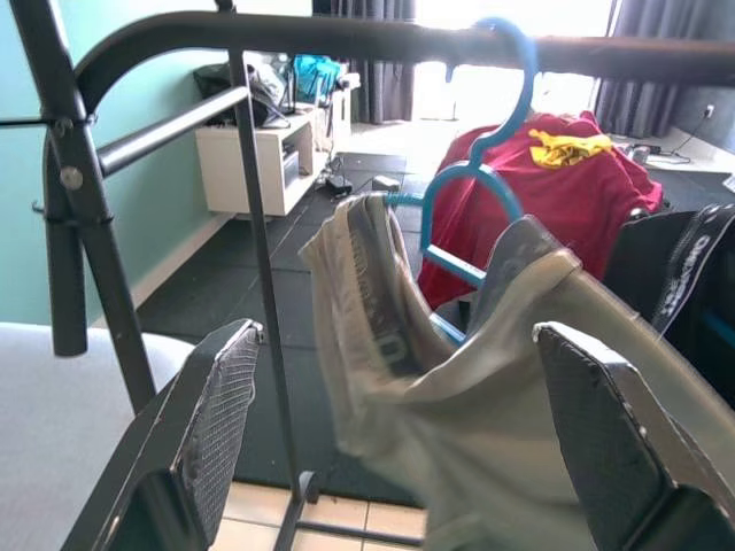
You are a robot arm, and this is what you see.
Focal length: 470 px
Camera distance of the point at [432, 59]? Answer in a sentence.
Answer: The camera is separated from the point at [432, 59] by 0.224 m.
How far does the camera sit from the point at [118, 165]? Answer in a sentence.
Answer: From where the picture was taken, the point at [118, 165] is about 0.337 m away.
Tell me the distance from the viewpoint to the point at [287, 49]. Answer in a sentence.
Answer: Seen from the camera, the point at [287, 49] lies at a depth of 0.238 m.
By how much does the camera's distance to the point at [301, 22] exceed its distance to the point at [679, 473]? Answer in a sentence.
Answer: Subtracting the depth of the point at [679, 473] from that of the point at [301, 22] gives 0.163 m.
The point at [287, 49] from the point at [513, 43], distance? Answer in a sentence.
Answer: The estimated distance from the point at [513, 43] to the point at [287, 49] is 0.112 m.
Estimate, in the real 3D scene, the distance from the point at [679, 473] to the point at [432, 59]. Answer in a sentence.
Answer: The estimated distance from the point at [432, 59] to the point at [679, 473] is 0.205 m.
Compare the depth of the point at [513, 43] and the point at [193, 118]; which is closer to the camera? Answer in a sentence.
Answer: When the point at [513, 43] and the point at [193, 118] are compared by distance to the camera, the closer is the point at [513, 43].
